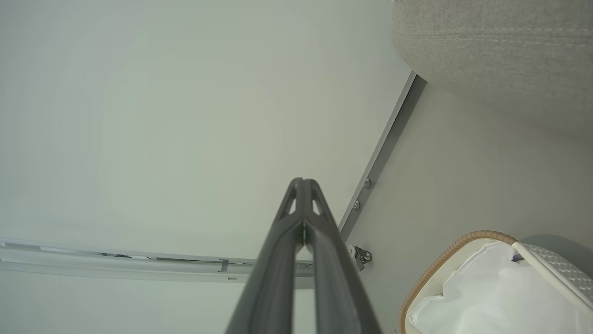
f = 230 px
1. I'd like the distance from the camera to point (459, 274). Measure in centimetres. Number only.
37.8
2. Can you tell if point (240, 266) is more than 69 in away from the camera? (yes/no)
no
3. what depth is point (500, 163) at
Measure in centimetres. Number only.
43.5
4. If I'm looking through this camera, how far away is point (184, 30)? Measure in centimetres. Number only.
50.8
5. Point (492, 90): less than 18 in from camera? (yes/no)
yes
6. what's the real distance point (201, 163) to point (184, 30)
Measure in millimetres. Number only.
343
